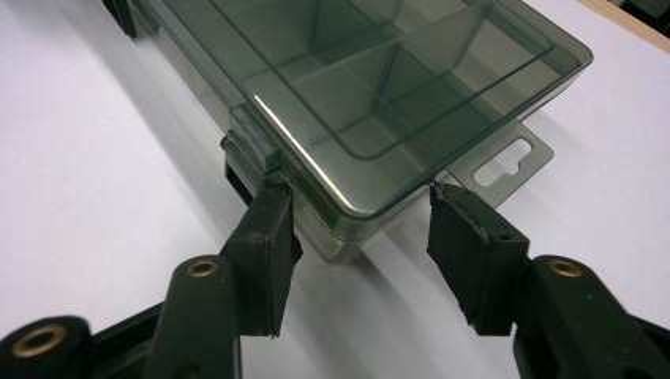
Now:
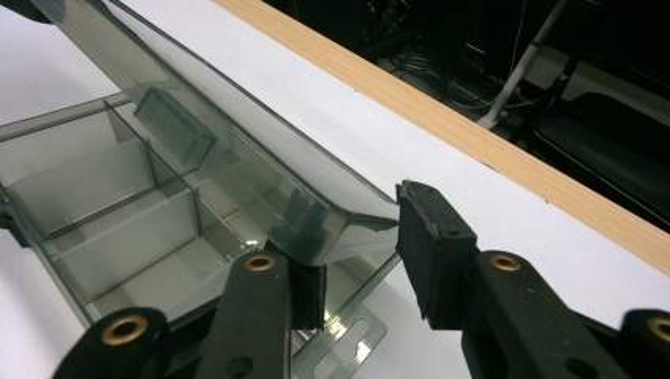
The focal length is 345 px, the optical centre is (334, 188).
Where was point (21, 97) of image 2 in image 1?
out of view
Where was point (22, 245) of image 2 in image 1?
[127, 31]
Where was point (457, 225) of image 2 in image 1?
on the gripper
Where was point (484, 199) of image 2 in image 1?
[631, 71]
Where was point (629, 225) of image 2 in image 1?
out of view
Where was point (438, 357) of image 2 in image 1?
[579, 214]
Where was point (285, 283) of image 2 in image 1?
on the gripper
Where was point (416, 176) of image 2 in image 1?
hidden
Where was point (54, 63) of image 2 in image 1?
out of view
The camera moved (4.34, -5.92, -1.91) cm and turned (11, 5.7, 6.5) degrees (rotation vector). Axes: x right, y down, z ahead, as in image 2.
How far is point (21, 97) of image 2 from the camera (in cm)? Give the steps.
In image 1: out of view, so can't triangulate
Depth ≈ 25.8 cm
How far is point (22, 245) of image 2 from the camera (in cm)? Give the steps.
In image 1: (127, 31)
Lens distortion: small
With the camera's turn undone = (127, 31) rotated by (-11, -5.7, -6.5) degrees = (79, 123)
Shift in y = 123 − 245 = -122 px
Pixels from centre = 123 − 188 = -65 px
Depth = (focal length × move down − pixels from centre × move ahead) ÷ shift = (345 × (-5.92) − (-65) × (-1.91)) ÷ (-122) = (-2042.4 − 124.15) ÷ (-122) = -2166.55 ÷ (-122) = 17.8 cm
